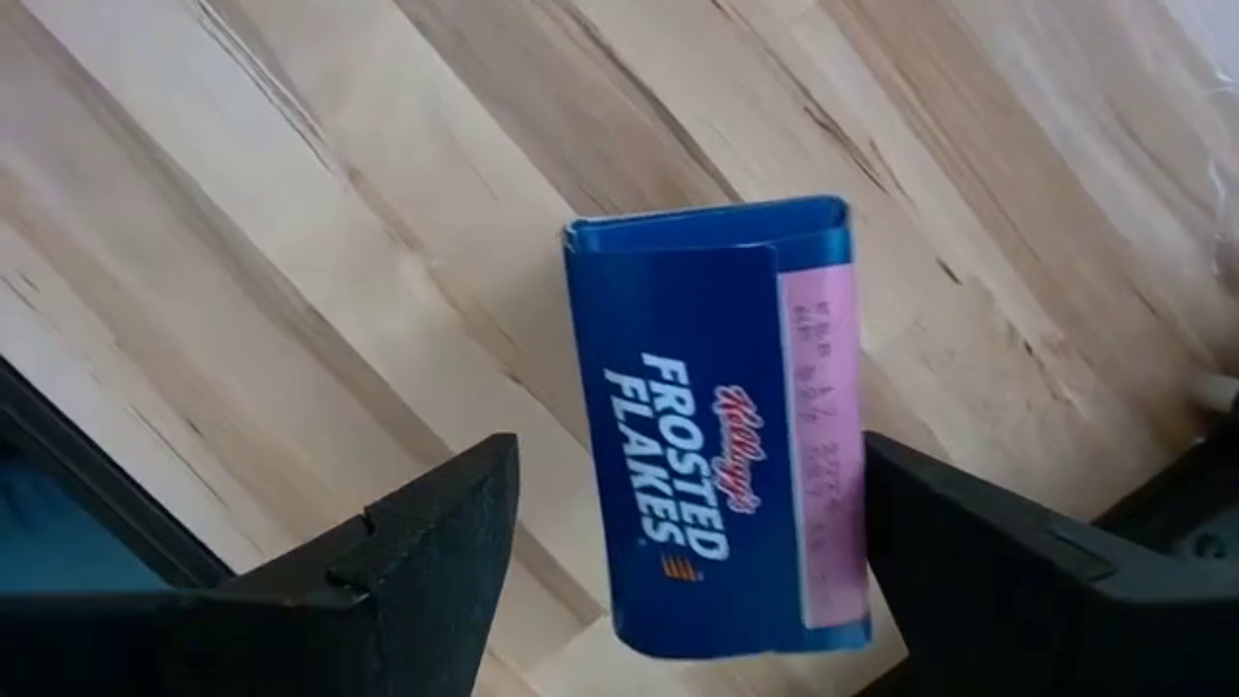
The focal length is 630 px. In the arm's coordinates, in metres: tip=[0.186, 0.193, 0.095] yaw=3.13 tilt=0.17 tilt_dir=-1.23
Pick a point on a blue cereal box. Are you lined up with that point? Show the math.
Blue cereal box: at (707, 465)
Going straight down, the gripper lands at: (693, 456)
Offset right in the image ≈ 0.001 m
Offset up in the image ≈ 0.005 m
Image right, in the arm's axes = (cos(yaw), sin(yaw)) = (cos(3.13), sin(3.13)) = (-1.000, 0.012)
Image up, in the arm's axes = (-sin(yaw), cos(yaw)) = (-0.012, -1.000)
Move = offset right × image right + offset up × image up = 0.001 × (-1.000, 0.012) + 0.005 × (-0.012, -1.000) = (-0.001, -0.005) m
New position = tip + move = (0.186, 0.193) + (-0.001, -0.005) = (0.185, 0.188) m
Distance to move = √((-0.001)² + (-0.005)²) = 0.005 m
Lined up (within 0.02 m)? 0.005 < 0.02, so yes
